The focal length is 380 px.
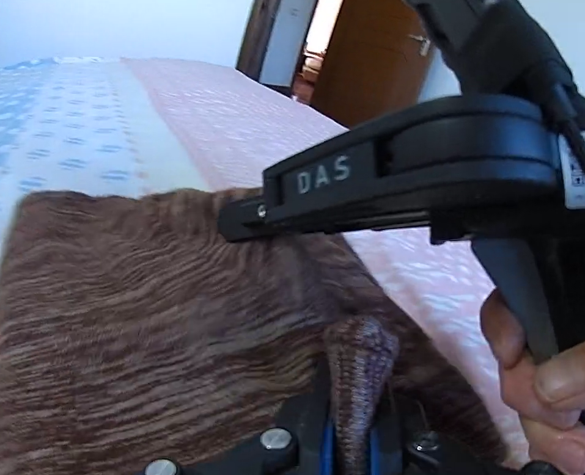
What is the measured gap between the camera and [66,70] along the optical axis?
800 mm

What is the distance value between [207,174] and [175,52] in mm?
1916

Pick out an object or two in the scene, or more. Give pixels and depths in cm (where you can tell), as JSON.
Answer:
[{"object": "brown striped knit garment", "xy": [143, 321]}, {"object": "open wooden door", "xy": [382, 22], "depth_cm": 217.3}]

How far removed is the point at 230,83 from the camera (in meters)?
0.90

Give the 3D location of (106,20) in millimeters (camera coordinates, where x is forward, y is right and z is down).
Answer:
(1588, -1038, -1166)

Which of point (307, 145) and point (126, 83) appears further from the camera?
point (126, 83)

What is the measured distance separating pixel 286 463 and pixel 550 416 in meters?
0.07

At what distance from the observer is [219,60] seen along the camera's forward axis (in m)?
2.09

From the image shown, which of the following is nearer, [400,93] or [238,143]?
[238,143]

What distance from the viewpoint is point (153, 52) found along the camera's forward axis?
1.84 meters

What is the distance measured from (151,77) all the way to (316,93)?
2.23 metres

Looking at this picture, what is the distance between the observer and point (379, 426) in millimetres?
83

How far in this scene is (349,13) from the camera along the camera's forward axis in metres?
2.40

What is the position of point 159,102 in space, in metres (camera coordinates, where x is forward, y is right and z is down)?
(0.609, -0.241, -0.239)

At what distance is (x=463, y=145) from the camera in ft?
0.19

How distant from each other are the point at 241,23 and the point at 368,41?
880 millimetres

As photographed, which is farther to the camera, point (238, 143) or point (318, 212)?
point (238, 143)

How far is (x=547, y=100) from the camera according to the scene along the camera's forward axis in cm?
5.8
